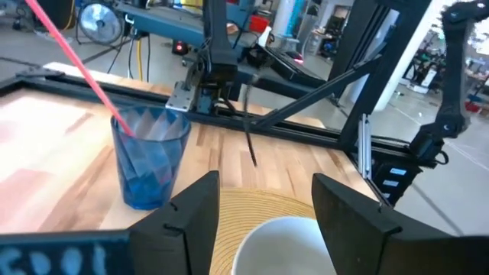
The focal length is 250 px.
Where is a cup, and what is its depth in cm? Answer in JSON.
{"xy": [150, 151], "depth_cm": 26.7}
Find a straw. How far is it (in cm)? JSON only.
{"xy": [94, 84], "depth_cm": 25.1}
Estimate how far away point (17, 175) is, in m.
0.313
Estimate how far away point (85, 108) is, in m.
0.494
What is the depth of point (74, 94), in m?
0.512
